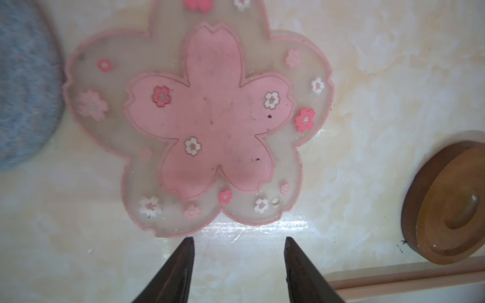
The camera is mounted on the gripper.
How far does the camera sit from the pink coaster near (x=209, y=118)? Somewhere near 4.1 inches.
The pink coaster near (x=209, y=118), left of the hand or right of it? Left for the pink coaster near (x=209, y=118).
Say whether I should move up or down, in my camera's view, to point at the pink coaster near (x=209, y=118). Needs to go up.
